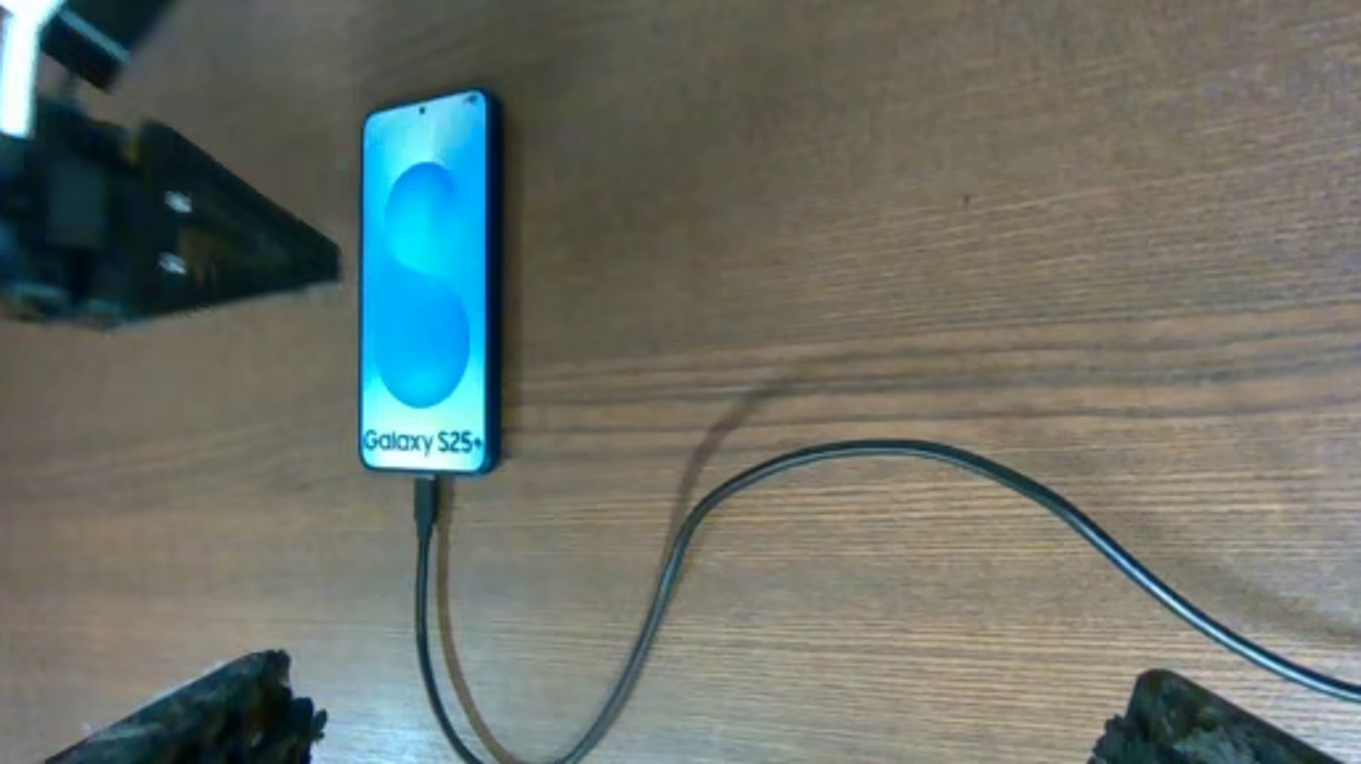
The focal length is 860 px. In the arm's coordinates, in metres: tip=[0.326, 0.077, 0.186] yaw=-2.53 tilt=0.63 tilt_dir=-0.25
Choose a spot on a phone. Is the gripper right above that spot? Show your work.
Phone: at (433, 139)
Spot straight below the gripper: (985, 522)
Offset right in the picture ≈ -0.222 m
Offset up in the picture ≈ 0.150 m
Picture right, in the arm's axes = (cos(yaw), sin(yaw)) = (cos(-2.53), sin(-2.53)) = (-0.819, -0.574)
Picture up, in the arm's axes = (-sin(yaw), cos(yaw)) = (0.574, -0.819)
Move = offset right × picture right + offset up × picture up = -0.222 × (-0.819, -0.574) + 0.150 × (0.574, -0.819) = (0.268, 0.005) m
Target = tip + move = (0.326, 0.077) + (0.268, 0.005) = (0.594, 0.082) m
Distance to move = √(0.268² + 0.005²) = 0.268 m
Lined up (within 0.02 m)? 0.268 ≥ 0.02, so no
